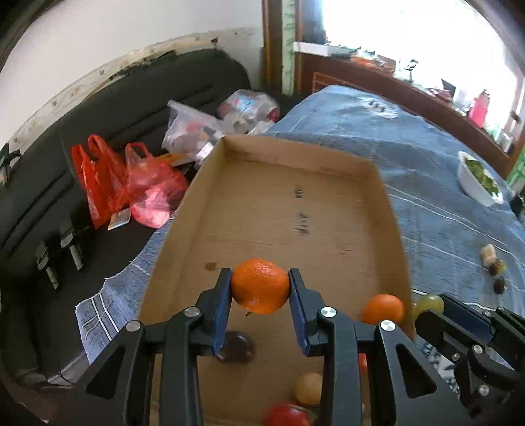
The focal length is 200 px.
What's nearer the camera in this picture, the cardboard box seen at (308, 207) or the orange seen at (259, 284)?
The orange
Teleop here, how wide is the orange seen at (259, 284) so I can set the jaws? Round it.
0.03 meters
